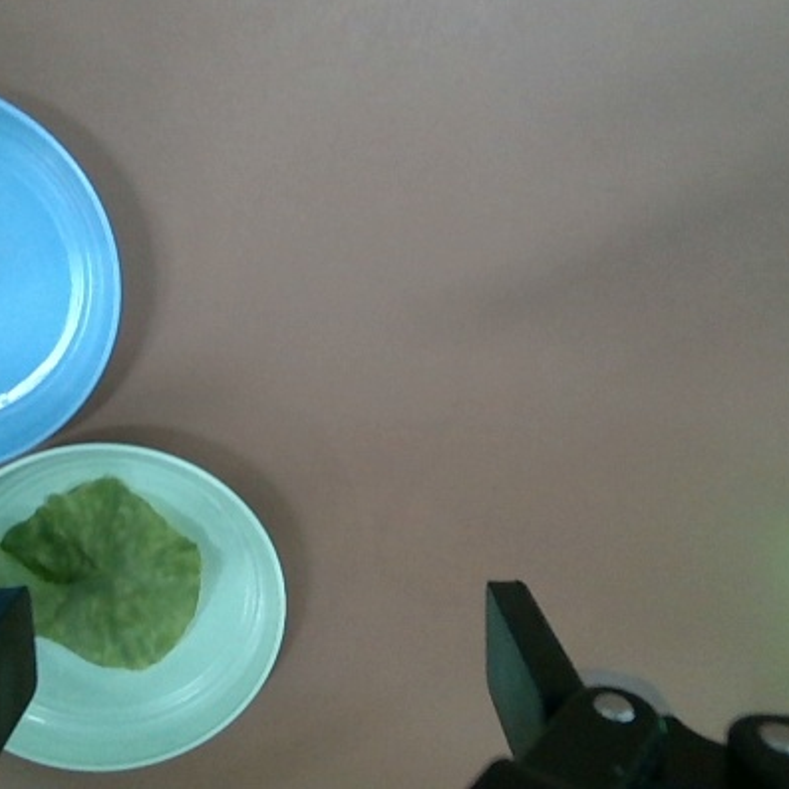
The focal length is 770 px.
Prompt: Tell me how to nudge the arm so it's aiming right at the mint plate located at (x=219, y=668). Answer in mm.
Response: Move 41 mm left and 177 mm down.

Prompt: Lateral offset direction of the lettuce located at (x=94, y=575) relative to the TCP: left or right?
Response: I'd say left.

Prompt: Camera-to-lettuce located at (x=94, y=575) range, in mm?
Response: The lettuce located at (x=94, y=575) sits about 424 mm away.

Prompt: Forward distance along the gripper's axis, fingertips to the mint plate located at (x=219, y=668), in mm?
Response: Close to 262 mm.

